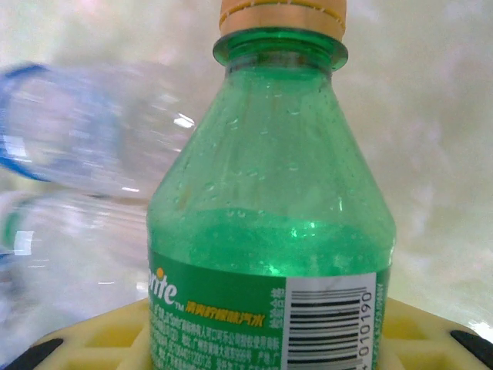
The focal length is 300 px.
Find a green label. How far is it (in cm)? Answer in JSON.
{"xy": [218, 320], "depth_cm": 5.0}
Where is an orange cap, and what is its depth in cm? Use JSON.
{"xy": [317, 15], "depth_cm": 6.5}
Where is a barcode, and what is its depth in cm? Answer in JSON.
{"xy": [324, 335], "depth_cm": 5.0}
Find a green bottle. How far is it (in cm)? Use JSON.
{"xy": [271, 225], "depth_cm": 5.2}
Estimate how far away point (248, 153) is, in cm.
5.8
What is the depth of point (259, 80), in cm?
6.6
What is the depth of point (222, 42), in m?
0.072
